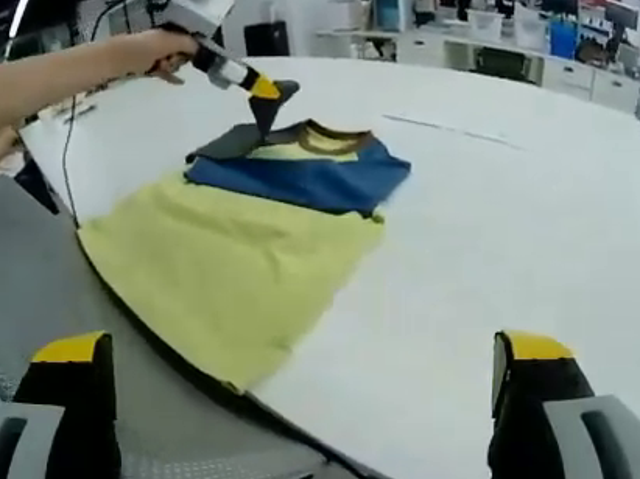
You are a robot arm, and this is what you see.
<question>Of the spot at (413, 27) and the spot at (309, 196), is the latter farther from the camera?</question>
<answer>No.</answer>
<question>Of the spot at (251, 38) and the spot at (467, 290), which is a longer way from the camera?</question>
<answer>Out of the spot at (251, 38) and the spot at (467, 290), the one further from the camera is the spot at (251, 38).</answer>
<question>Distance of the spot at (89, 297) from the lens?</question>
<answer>The spot at (89, 297) lies at roughly 30.3 cm from the camera.</answer>
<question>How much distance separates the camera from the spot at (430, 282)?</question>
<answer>The camera sees the spot at (430, 282) at a depth of 30.5 cm.</answer>
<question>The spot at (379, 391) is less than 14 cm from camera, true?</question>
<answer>No.</answer>
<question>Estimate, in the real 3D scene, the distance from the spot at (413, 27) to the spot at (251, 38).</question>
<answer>The distance separating the spot at (413, 27) and the spot at (251, 38) is roughly 147.7 cm.</answer>
